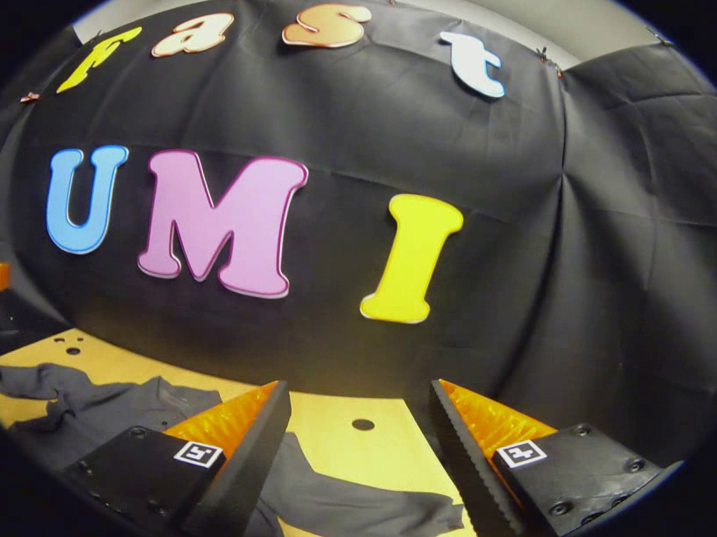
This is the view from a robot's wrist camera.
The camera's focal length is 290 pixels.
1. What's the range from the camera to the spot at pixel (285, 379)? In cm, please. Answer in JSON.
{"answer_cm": 63.5}
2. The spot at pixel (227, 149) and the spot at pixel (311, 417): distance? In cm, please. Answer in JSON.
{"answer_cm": 67.1}
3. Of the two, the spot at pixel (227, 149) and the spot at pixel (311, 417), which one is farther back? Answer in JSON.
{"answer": "spot at pixel (311, 417)"}
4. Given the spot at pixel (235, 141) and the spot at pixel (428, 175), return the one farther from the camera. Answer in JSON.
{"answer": "spot at pixel (428, 175)"}
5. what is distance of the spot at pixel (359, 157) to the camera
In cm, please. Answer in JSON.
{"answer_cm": 50.3}
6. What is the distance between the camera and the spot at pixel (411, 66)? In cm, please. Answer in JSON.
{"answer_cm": 46.9}
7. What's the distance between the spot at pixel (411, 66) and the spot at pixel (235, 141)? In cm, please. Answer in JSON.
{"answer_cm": 42.6}
